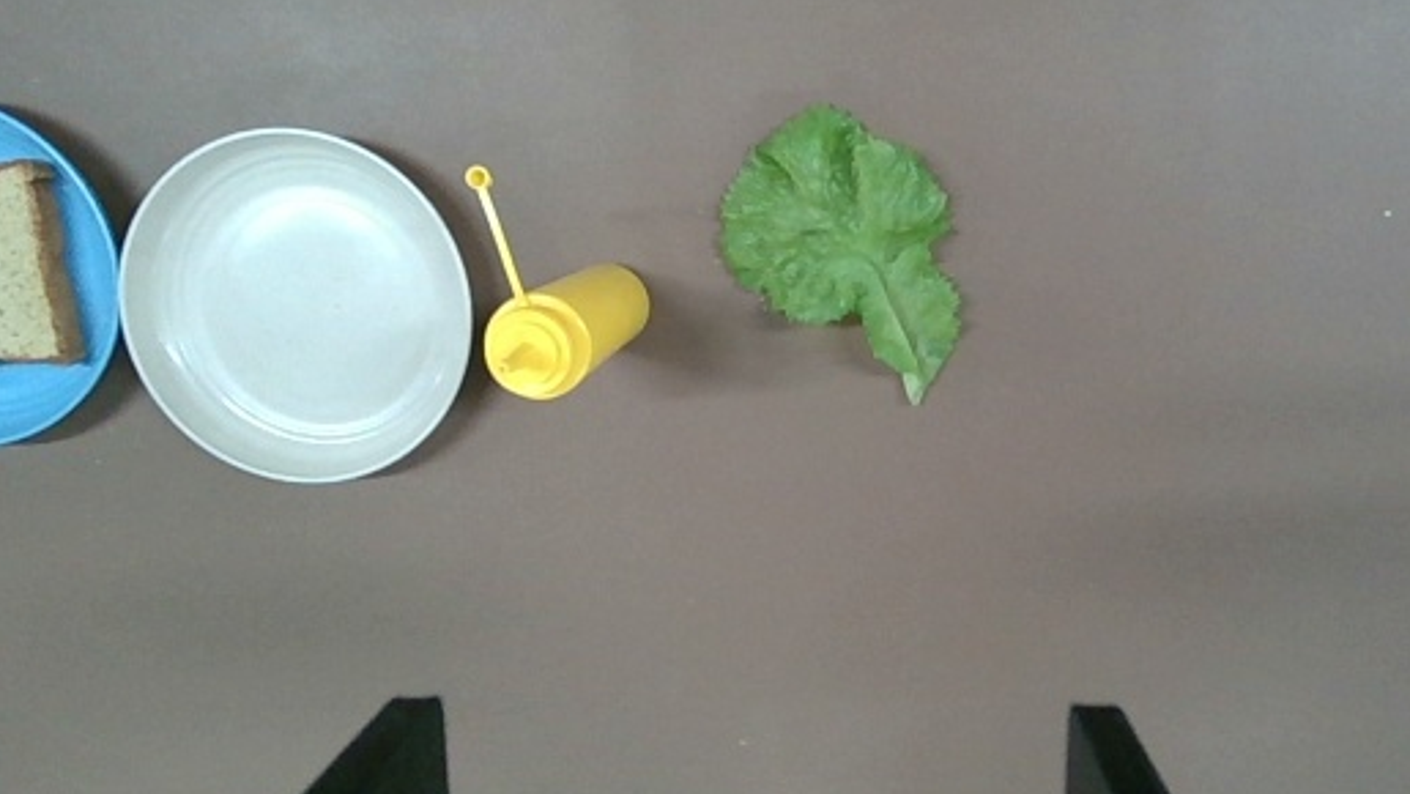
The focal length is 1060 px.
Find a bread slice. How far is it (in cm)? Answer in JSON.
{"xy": [17, 313], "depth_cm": 59.2}
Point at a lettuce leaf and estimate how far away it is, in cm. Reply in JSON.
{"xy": [833, 214], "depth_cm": 57.8}
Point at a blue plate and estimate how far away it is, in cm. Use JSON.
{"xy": [4, 401], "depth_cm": 60.4}
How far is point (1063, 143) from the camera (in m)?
0.584
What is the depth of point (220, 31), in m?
0.584
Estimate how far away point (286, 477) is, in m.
0.601
